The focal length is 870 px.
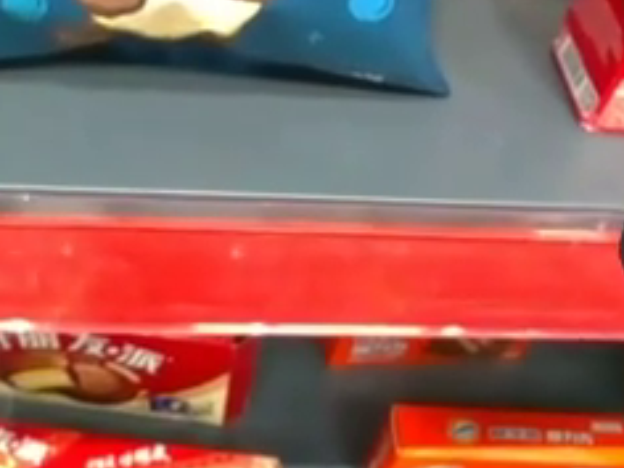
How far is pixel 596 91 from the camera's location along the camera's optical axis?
12.94 inches

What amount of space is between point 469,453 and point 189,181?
1.286ft

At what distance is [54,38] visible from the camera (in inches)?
11.05

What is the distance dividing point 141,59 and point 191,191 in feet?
0.223

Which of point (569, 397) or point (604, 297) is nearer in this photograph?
point (604, 297)

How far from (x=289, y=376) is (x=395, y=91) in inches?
16.45

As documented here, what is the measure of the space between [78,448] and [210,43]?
33.9cm

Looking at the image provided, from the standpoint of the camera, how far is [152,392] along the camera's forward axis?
2.132ft

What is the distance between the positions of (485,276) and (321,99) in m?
0.088

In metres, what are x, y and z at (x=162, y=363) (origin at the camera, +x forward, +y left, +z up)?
(0.624, 0.111, -0.097)

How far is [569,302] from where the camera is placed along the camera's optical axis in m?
0.316

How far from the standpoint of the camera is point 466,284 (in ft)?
1.003

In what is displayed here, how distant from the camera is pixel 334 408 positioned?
27.50 inches

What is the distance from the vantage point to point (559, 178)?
31.5 cm

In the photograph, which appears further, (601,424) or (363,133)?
(601,424)

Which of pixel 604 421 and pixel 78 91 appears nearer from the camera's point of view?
pixel 78 91

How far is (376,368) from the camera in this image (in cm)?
72.5

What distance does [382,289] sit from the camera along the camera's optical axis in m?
0.300

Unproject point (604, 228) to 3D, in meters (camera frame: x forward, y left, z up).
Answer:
(0.308, -0.101, 0.001)

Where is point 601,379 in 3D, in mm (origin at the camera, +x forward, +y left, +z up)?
(753, -247, -126)

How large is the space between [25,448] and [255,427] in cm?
20.4
